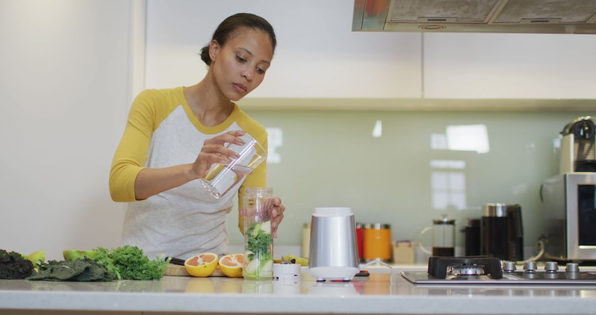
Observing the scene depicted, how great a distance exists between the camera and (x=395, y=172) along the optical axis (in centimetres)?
308

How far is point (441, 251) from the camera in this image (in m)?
2.80

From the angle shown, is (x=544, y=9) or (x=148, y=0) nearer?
(x=544, y=9)

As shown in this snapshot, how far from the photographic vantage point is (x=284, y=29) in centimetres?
273

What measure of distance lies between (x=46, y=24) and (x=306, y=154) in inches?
53.3

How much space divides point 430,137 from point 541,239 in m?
0.72

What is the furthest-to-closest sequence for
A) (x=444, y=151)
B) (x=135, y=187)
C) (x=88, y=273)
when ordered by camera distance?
(x=444, y=151) → (x=135, y=187) → (x=88, y=273)

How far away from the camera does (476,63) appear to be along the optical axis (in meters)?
2.73

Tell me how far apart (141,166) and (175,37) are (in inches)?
51.9

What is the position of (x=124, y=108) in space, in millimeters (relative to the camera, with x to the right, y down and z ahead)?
(-745, -210, 2586)

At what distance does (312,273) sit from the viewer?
117 cm

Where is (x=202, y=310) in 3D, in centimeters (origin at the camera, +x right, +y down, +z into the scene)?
(-14, 23, 89)

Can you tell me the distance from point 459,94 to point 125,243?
5.38ft

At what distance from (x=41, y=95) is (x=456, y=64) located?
70.6 inches

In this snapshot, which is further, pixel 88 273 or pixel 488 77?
pixel 488 77

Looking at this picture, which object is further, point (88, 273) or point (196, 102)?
point (196, 102)

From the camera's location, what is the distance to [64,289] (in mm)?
941

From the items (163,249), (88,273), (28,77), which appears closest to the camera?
(88,273)

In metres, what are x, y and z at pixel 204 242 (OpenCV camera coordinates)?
(-0.28, 0.25, 1.79)

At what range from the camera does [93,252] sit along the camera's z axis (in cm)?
128

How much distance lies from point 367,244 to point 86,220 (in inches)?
50.2

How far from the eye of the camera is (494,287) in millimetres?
1120

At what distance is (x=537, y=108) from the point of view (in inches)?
117
